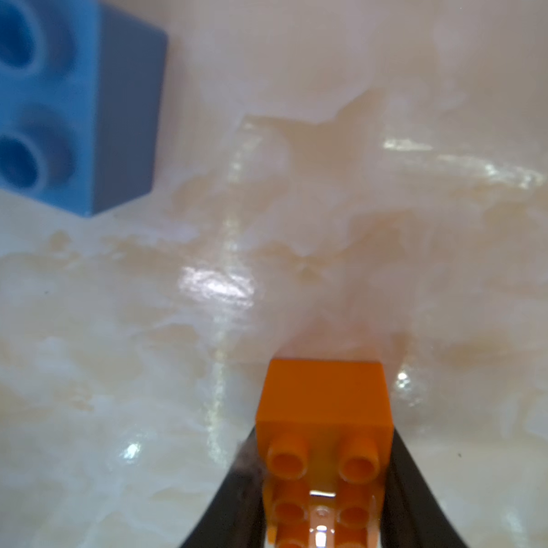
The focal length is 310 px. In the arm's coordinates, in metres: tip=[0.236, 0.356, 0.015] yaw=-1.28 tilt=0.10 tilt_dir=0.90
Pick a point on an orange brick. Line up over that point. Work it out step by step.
Orange brick: pixel (324, 403)
Spot straight below the gripper: (317, 444)
Offset right in the picture ≈ 0.002 m
Offset up in the picture ≈ 0.028 m
Picture right, in the arm's axes = (cos(yaw), sin(yaw)) = (cos(-1.28), sin(-1.28)) = (0.287, -0.958)
Picture up, in the arm's axes = (-sin(yaw), cos(yaw)) = (0.958, 0.287)
Move = offset right × picture right + offset up × picture up = 0.002 × (0.287, -0.958) + 0.028 × (0.958, 0.287) = (0.027, 0.006) m
Target = tip + move = (0.236, 0.356) + (0.027, 0.006) = (0.263, 0.362) m
Distance to move = √(0.027² + 0.006²) = 0.028 m
Lined up before the move (within 0.02 m)? 0.028 ≥ 0.02, so no
